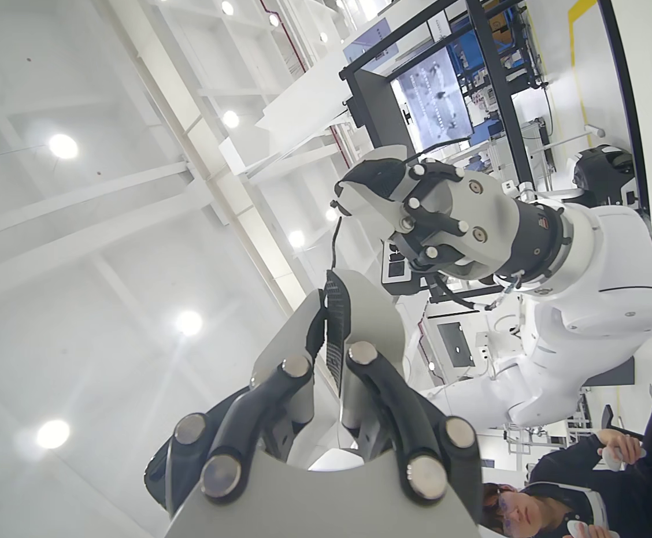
Operator: Answer this for the image: the spot at pixel (95, 418) closer to the camera than the spot at pixel (203, 36)?
Robot: yes
Operator: What's the straight distance from the spot at pixel (95, 418) over to the spot at pixel (219, 127)?
Robot: roughly 3.00 meters
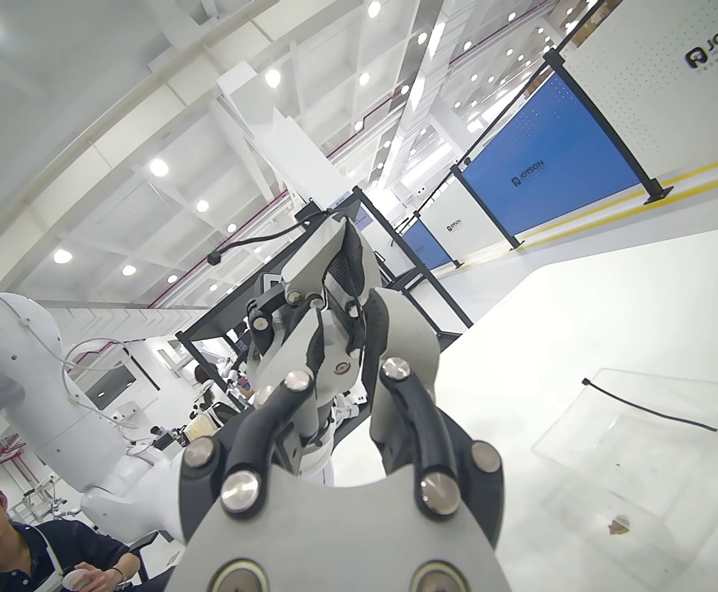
Operator: Answer this for the image: the spot at pixel (192, 9) closer to the camera than the spot at pixel (376, 297)?
Robot: no
Operator: What's the straight distance from the spot at pixel (192, 9) over to the spot at pixel (192, 135)?
Robot: roughly 1.11 meters
